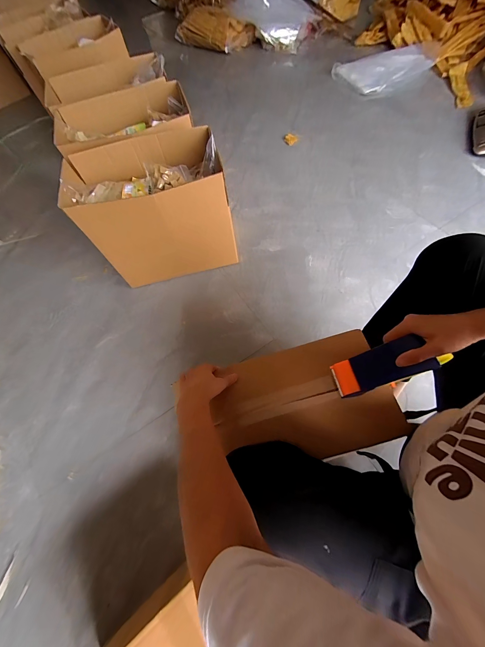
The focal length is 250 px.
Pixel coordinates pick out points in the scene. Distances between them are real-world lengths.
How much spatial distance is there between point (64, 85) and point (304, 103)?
1.119 meters

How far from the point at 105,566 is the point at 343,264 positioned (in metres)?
1.088

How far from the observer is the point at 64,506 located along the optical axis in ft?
2.104

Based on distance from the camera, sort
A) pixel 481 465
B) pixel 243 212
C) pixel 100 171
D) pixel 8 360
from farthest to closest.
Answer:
pixel 243 212
pixel 8 360
pixel 100 171
pixel 481 465

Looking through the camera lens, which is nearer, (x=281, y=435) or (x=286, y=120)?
(x=281, y=435)

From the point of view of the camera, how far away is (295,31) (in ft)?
5.023

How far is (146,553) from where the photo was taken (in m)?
0.602

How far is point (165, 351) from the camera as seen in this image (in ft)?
2.662

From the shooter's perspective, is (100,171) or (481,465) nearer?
(481,465)

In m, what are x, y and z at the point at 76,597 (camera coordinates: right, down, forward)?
(-0.372, 0.615, 0.566)

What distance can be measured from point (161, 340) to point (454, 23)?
226.2 centimetres

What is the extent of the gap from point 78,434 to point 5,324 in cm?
52.1

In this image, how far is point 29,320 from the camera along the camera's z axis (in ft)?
2.934

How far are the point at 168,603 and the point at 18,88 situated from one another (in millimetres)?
2445

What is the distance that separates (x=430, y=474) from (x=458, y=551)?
0.194 ft

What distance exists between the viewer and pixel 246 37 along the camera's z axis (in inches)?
60.35

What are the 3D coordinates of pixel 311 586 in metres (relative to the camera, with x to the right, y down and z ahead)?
(0.048, 0.181, 0.171)

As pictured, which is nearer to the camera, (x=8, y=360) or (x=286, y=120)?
(x=8, y=360)

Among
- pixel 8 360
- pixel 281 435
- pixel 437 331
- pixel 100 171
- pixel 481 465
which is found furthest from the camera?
pixel 8 360

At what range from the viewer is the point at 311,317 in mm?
822

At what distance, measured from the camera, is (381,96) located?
1279 mm

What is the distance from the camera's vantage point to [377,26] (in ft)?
4.809

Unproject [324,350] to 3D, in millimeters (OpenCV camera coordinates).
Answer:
(166, 53, 499)
